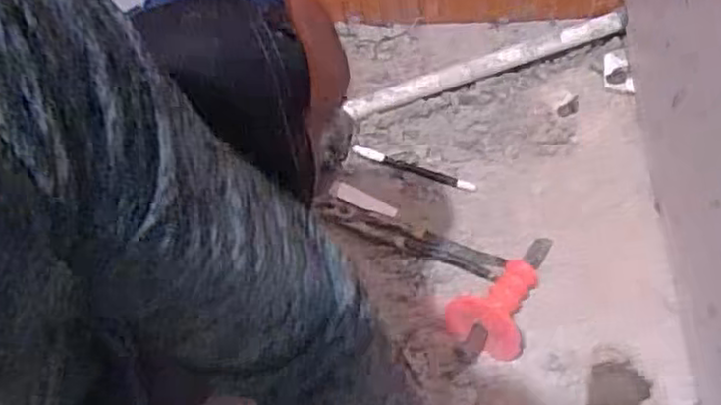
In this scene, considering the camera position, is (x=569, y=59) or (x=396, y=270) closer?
(x=396, y=270)

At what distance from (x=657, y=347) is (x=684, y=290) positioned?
69 millimetres

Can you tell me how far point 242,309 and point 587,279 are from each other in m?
0.528

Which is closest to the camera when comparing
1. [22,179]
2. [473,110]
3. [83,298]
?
[22,179]

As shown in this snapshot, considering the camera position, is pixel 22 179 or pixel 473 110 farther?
pixel 473 110

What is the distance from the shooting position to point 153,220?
0.822ft

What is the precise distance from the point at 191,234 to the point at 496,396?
1.569 feet

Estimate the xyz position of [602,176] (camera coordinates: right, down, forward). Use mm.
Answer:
(278, -30, 788)

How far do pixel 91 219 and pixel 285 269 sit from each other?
0.107 m

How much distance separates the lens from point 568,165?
80.7 centimetres

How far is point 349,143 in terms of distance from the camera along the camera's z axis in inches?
33.00

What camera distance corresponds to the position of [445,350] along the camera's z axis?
69.0 centimetres

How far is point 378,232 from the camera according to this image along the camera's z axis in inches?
30.94

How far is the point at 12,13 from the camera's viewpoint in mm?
198

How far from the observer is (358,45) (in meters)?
0.932

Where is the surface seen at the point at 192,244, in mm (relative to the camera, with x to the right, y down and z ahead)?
(-62, 15, 269)

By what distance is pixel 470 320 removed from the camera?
26.79 inches

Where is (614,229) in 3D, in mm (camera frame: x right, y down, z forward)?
(280, 30, 757)

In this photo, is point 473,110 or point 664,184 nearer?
point 664,184

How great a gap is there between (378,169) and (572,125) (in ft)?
0.780

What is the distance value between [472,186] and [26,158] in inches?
25.55

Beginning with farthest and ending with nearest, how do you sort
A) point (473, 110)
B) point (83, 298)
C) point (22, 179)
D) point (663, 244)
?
point (473, 110) → point (663, 244) → point (83, 298) → point (22, 179)

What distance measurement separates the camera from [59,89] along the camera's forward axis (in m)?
0.210
